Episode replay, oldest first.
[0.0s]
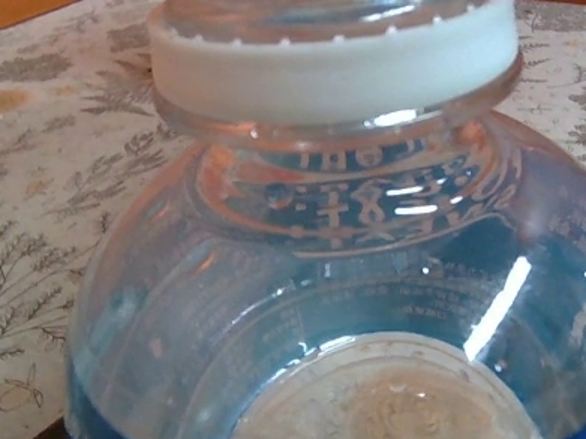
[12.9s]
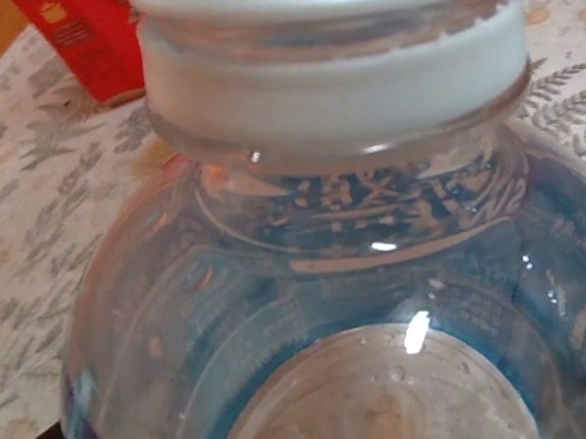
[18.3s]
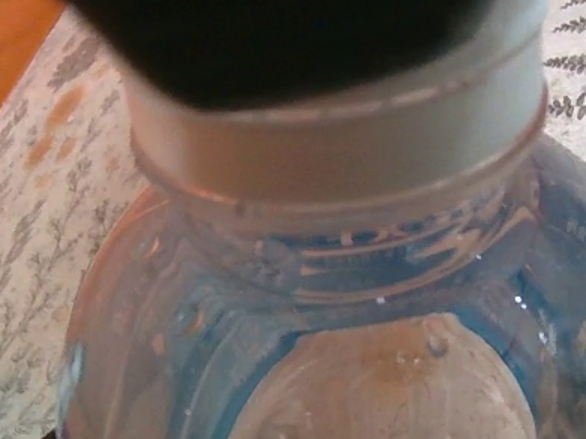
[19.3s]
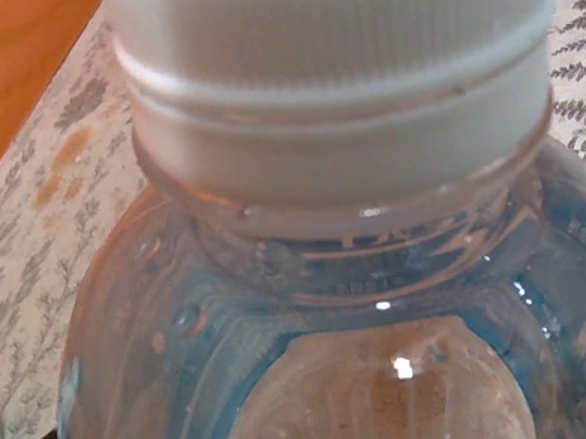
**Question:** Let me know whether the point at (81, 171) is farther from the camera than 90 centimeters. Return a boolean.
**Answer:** False

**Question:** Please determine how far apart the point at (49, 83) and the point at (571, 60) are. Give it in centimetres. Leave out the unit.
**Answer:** 51.7

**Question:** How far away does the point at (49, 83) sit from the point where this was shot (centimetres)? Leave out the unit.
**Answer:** 59.6

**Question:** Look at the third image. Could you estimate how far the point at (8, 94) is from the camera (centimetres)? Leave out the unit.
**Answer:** 60.6

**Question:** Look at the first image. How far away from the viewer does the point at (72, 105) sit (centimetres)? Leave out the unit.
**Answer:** 38.1

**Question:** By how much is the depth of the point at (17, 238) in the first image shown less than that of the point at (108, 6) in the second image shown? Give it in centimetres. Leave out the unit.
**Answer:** 10.4

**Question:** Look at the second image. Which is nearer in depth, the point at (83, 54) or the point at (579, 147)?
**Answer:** point at (579, 147)

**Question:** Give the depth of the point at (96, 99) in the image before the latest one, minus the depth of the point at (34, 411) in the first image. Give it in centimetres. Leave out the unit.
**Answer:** 24.0

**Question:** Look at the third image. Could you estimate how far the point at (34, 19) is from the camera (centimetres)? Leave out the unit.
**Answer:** 63.0

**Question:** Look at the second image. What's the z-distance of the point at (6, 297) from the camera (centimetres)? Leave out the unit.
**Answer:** 33.6

